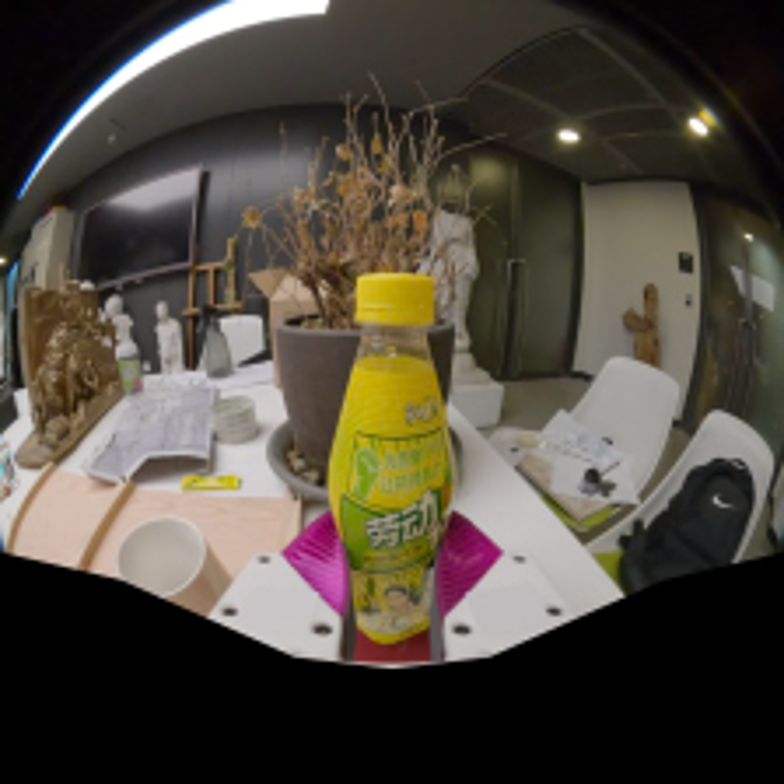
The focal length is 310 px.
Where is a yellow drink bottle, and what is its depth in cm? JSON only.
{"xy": [390, 460], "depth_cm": 9.8}
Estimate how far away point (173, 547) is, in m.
0.174
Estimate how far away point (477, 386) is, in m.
2.059
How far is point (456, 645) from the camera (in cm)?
5.5
